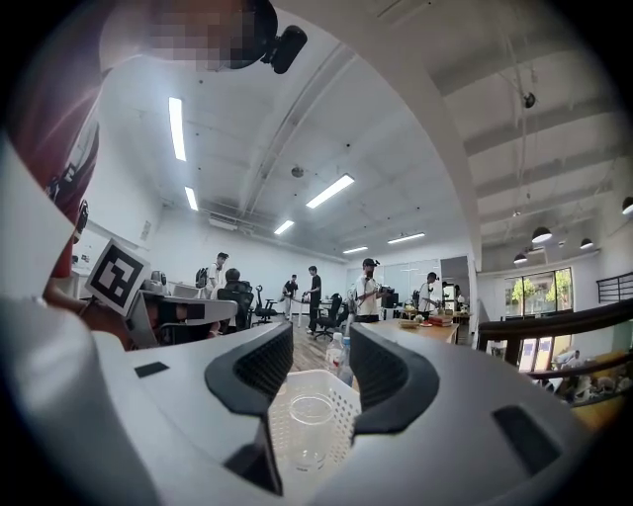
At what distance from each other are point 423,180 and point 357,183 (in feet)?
5.349

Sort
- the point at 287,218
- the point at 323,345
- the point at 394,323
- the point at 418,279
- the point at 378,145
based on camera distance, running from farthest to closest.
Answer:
the point at 287,218
the point at 418,279
the point at 323,345
the point at 378,145
the point at 394,323

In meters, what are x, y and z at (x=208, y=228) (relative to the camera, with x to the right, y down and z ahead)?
(-4.125, -0.831, 4.755)

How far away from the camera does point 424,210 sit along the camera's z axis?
4.093 meters

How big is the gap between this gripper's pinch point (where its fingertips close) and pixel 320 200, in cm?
296.2

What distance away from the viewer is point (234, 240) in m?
5.233

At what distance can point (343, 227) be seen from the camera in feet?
20.049

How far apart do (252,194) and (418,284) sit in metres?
6.203

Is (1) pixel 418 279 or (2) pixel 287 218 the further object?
(2) pixel 287 218

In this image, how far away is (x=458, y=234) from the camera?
12.730 feet

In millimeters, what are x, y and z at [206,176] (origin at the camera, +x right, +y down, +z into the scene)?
(-2963, -1953, 3112)

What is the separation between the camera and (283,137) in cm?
225.5

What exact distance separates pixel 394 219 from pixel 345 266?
11.675 ft

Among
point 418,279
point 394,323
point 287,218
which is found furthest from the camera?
point 287,218

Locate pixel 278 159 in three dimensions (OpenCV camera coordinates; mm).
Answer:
(-818, -1802, 2621)

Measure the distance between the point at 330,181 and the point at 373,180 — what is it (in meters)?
1.043

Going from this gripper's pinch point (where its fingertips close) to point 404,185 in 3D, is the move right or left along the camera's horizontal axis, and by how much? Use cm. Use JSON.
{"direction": "right", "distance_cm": 210.8}

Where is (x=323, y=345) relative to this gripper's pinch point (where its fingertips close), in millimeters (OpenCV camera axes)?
(89, 1998, 2843)

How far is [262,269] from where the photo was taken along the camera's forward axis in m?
5.609

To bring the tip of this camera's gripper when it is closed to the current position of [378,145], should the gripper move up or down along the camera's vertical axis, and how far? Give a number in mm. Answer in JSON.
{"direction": "up", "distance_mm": 2043}

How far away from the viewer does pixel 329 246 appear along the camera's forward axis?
711.5 centimetres

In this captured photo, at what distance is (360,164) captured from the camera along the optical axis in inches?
114.43

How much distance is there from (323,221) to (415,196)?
335.2 centimetres

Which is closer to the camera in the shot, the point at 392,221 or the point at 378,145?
the point at 378,145

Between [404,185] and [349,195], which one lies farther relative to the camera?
[349,195]

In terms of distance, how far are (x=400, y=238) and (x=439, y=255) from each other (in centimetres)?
157.3

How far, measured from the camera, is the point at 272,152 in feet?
7.831
